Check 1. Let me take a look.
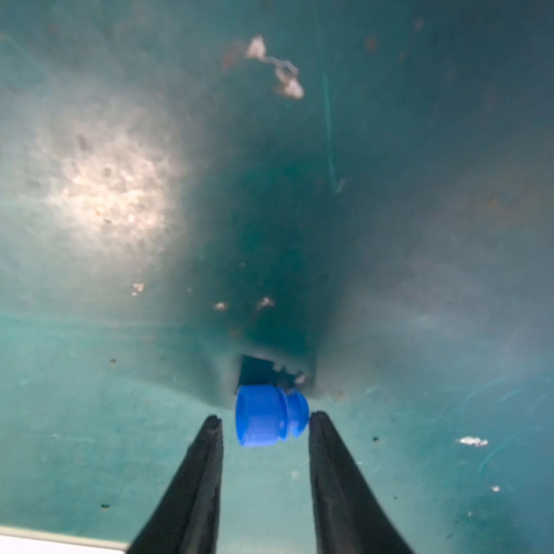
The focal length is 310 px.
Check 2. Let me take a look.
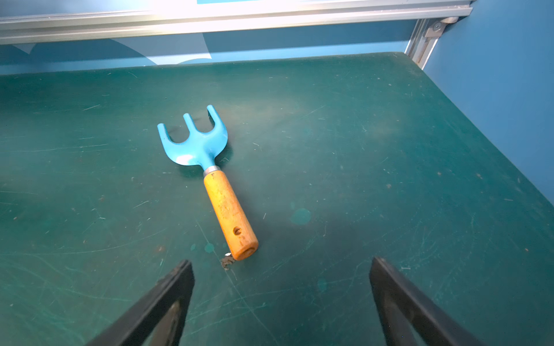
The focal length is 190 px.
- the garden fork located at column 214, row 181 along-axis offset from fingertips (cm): 10
